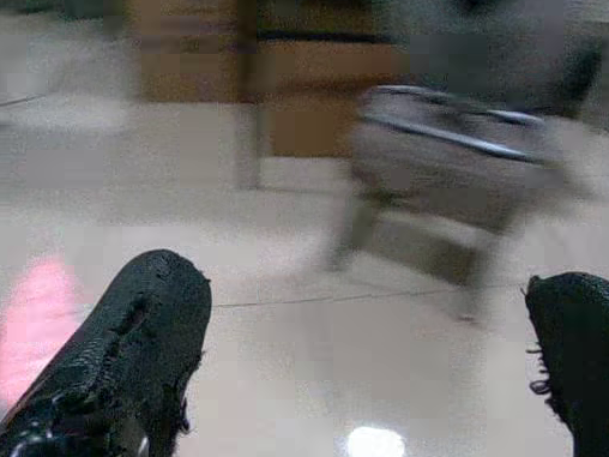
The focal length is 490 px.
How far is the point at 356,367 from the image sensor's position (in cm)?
100.6

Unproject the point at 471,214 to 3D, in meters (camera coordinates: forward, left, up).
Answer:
(0.933, -0.326, 0.027)

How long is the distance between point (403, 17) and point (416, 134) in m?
0.234

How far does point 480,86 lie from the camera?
0.973 meters

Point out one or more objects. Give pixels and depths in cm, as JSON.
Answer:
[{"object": "pillow", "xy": [34, 324], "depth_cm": 66.0}]

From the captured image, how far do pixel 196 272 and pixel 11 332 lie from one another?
667 millimetres

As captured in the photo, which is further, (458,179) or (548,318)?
(458,179)

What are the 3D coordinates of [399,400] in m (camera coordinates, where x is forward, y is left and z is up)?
(0.951, -0.189, -0.341)

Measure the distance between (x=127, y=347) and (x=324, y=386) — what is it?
0.950 m

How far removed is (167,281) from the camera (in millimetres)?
86

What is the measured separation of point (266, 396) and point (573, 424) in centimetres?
91.7

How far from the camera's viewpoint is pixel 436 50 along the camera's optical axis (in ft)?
3.121

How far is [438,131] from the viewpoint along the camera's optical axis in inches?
38.03

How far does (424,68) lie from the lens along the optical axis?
1001 millimetres

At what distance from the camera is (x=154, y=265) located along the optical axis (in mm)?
91

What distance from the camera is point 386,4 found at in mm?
990

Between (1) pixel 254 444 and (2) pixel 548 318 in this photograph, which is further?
(1) pixel 254 444
